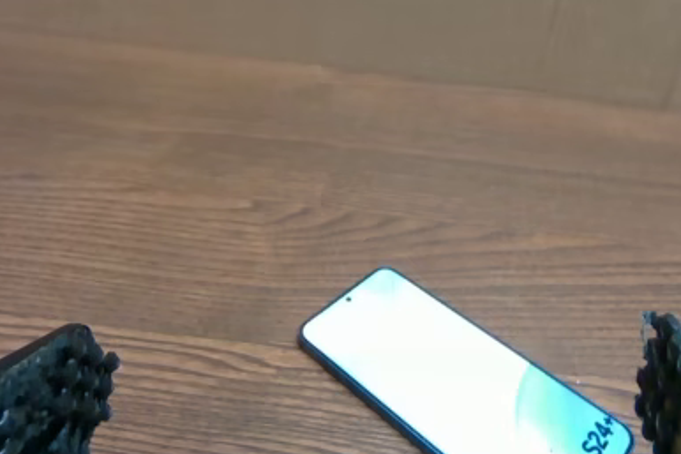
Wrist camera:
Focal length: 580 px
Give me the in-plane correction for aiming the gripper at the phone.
Just 4.8 centimeters right and 15.6 centimeters down.
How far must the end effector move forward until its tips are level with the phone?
About 11.9 centimeters, forward only.
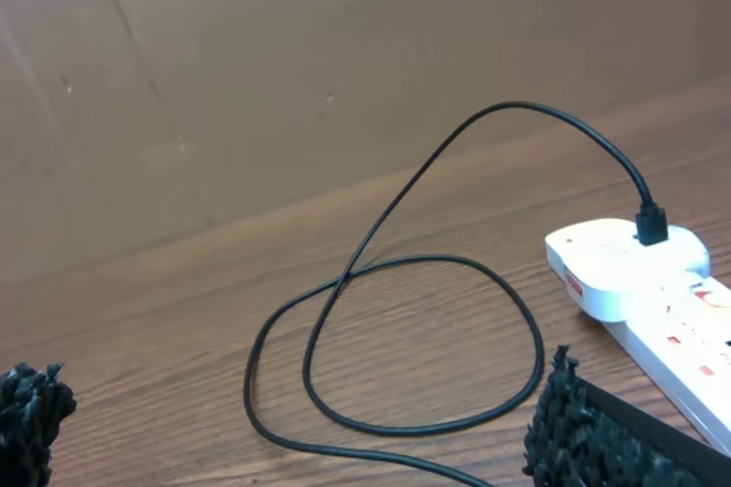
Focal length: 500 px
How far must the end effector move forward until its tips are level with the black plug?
About 17.1 centimeters, forward only.
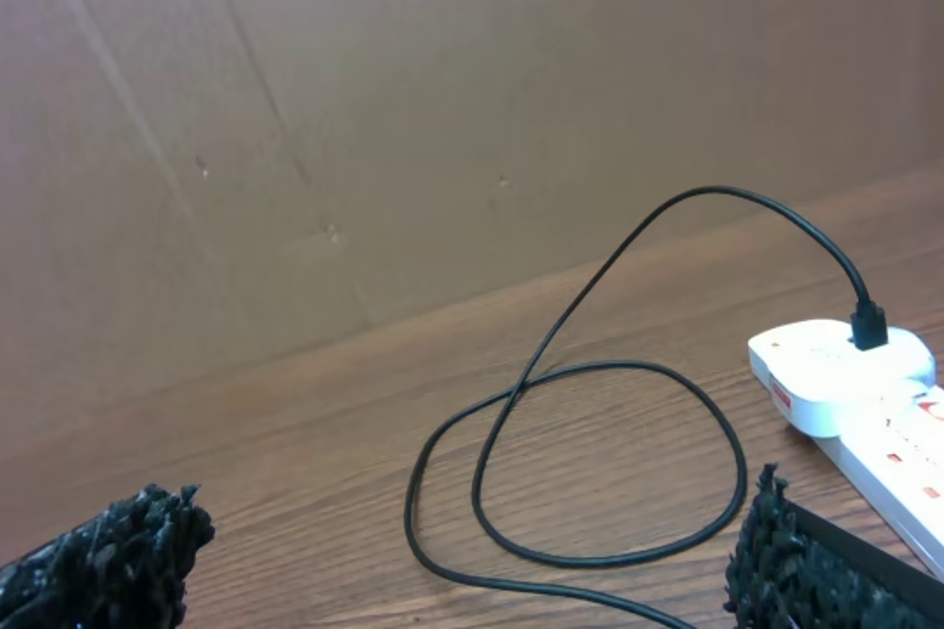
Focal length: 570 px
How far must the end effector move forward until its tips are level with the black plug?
About 17.2 centimeters, forward only.
